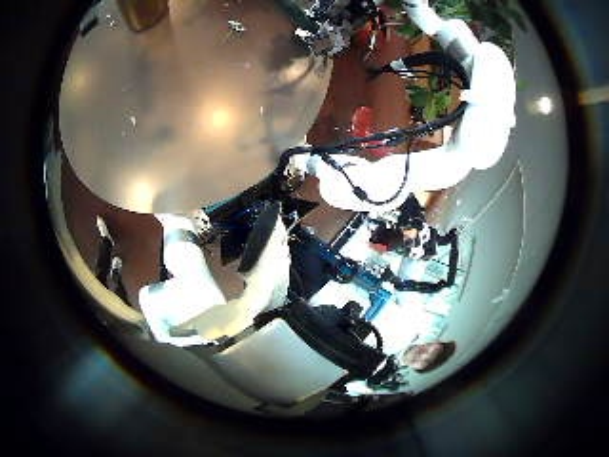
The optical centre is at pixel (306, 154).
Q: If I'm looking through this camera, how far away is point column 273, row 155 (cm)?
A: Approximately 42.1cm
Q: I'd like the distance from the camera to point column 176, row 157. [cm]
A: Approximately 24.0cm
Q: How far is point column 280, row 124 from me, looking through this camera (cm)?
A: Approximately 41.0cm
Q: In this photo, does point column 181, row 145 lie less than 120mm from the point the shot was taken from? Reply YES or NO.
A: NO
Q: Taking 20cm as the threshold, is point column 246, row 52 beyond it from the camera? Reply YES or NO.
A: YES
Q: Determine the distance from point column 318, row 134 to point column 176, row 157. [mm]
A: Approximately 1521mm
